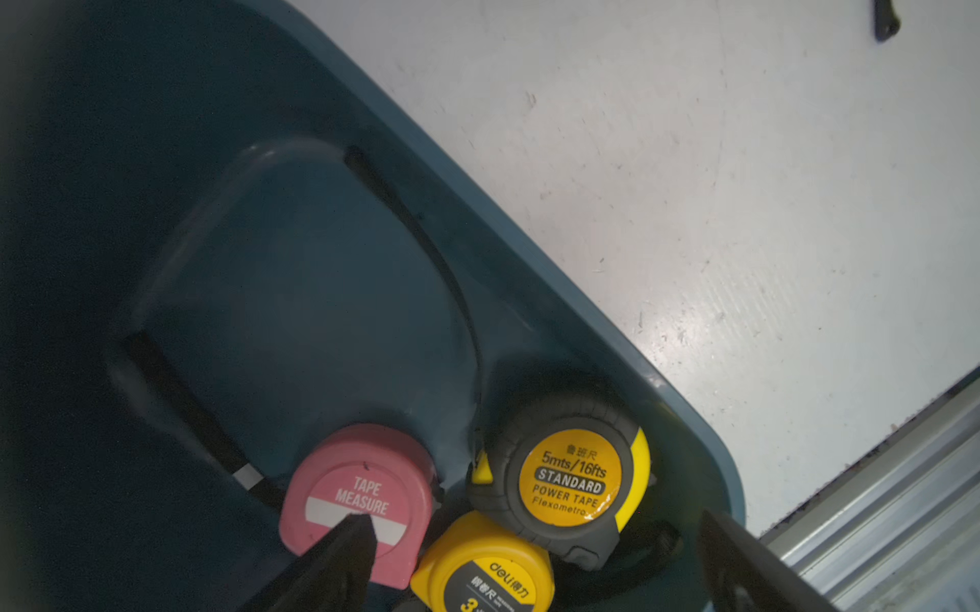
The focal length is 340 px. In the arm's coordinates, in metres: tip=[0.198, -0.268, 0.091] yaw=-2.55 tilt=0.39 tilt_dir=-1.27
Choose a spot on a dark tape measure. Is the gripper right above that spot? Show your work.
Dark tape measure: pixel (559, 477)
Where the gripper would land: (501, 456)
Error right in the picture ≈ 0.021 m
Error up in the picture ≈ -0.008 m
Picture right, in the arm's axes = (cos(yaw), sin(yaw)) = (cos(-2.55), sin(-2.55)) = (-0.830, -0.558)
Picture up, in the arm's axes = (-sin(yaw), cos(yaw)) = (0.558, -0.830)
Move = error right × picture right + error up × picture up = 0.021 × (-0.830, -0.558) + (-0.008) × (0.558, -0.830) = (-0.022, -0.005) m
Goal = tip + move = (0.198, -0.268) + (-0.022, -0.005) = (0.176, -0.273) m
Distance to move = √((-0.022)² + (-0.005)²) = 0.023 m
Lined up (within 0.02 m)? 0.023 ≥ 0.02, so no
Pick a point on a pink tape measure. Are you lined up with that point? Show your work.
Pink tape measure: pixel (369, 473)
Where the gripper would land: (501, 456)
Error right in the picture ≈ -0.052 m
Error up in the picture ≈ -0.011 m
Picture right, in the arm's axes = (cos(yaw), sin(yaw)) = (cos(-2.55), sin(-2.55)) = (-0.830, -0.558)
Picture up, in the arm's axes = (-sin(yaw), cos(yaw)) = (0.558, -0.830)
Move = error right × picture right + error up × picture up = -0.052 × (-0.830, -0.558) + (-0.011) × (0.558, -0.830) = (0.037, 0.038) m
Goal = tip + move = (0.198, -0.268) + (0.037, 0.038) = (0.235, -0.230) m
Distance to move = √(0.037² + 0.038²) = 0.053 m
Lined up (within 0.02 m)? 0.053 ≥ 0.02, so no
